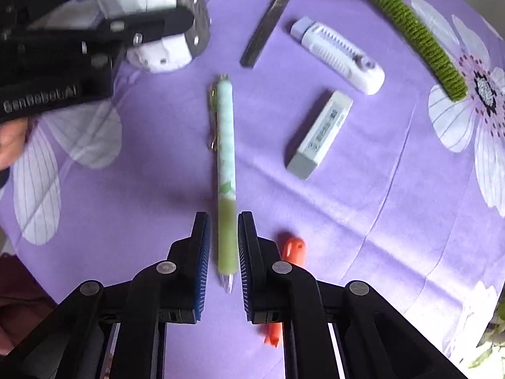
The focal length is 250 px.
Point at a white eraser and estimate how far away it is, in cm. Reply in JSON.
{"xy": [313, 149], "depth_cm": 14.4}
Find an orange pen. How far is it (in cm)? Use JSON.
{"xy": [294, 249], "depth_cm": 12.9}
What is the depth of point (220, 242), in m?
0.139
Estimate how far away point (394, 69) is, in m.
0.172
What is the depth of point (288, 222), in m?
0.143
